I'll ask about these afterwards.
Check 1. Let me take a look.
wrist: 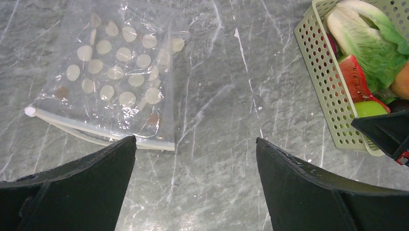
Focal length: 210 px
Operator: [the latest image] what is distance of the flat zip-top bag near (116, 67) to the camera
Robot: approx. 15.6 inches
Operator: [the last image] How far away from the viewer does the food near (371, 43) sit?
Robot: approx. 14.5 inches
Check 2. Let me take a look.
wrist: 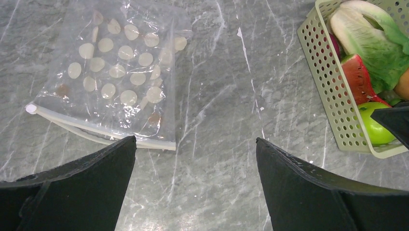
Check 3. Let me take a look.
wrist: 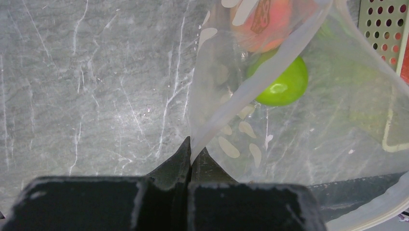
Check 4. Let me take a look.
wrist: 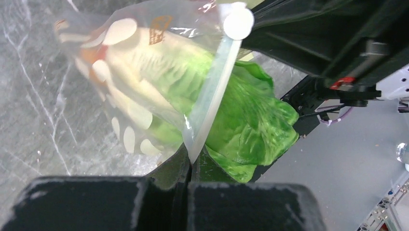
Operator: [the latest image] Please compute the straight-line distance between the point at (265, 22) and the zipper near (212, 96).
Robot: approx. 2.5 inches
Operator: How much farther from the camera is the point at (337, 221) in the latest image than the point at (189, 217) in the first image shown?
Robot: 9.2 inches
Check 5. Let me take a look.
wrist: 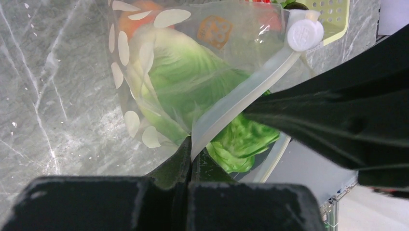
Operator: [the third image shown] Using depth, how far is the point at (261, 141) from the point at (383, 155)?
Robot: approx. 10.4 inches
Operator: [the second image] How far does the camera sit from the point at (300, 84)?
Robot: approx. 16.9 inches
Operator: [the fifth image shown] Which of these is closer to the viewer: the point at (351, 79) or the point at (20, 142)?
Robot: the point at (351, 79)
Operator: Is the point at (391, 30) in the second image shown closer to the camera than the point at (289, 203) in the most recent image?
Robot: nope
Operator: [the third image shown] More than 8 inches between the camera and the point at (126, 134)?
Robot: yep
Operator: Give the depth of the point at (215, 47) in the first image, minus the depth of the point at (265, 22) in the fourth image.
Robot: 11.4 inches
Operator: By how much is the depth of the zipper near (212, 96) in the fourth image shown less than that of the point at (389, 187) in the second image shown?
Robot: 11.7 inches
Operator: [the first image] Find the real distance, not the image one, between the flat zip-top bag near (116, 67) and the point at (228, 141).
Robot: approx. 10.1 inches
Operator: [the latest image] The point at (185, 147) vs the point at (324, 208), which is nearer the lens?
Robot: the point at (185, 147)
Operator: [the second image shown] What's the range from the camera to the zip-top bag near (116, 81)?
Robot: approx. 15.3 inches
